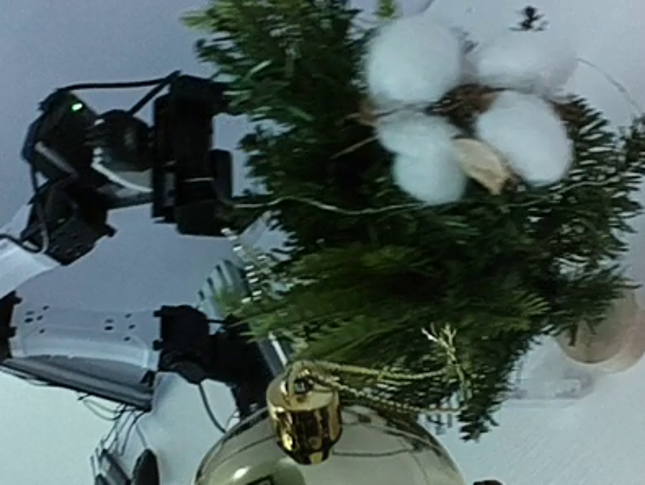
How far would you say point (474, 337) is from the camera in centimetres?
21.3

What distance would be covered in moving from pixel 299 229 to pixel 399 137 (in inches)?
2.48

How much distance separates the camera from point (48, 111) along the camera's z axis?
42.0 centimetres

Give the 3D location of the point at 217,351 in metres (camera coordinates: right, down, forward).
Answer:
(-0.141, 0.147, 0.738)

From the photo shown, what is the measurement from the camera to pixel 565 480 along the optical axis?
16.26 inches

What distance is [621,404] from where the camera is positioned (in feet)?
1.326

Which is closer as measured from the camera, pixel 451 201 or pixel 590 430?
pixel 451 201

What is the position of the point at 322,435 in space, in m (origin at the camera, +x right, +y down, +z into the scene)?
(0.000, 0.031, 0.086)

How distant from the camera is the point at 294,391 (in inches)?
3.43

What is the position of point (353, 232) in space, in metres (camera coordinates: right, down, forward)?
(0.012, -0.004, 0.223)

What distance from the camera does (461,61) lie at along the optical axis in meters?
0.180

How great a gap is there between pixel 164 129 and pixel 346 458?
37.2 centimetres

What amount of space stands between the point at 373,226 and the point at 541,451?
0.338m

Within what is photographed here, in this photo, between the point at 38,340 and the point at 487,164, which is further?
the point at 38,340

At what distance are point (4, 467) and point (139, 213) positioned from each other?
1169mm

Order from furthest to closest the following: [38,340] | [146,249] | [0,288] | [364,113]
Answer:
1. [146,249]
2. [38,340]
3. [0,288]
4. [364,113]

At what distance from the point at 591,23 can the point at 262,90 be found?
0.503 meters

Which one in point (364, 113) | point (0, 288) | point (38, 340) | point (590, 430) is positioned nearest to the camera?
point (364, 113)

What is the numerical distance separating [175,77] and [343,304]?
0.910 feet

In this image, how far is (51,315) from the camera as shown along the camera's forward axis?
25.60 inches

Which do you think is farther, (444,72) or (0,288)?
(0,288)

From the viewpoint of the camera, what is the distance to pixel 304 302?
0.214 meters

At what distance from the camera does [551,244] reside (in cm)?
20.8
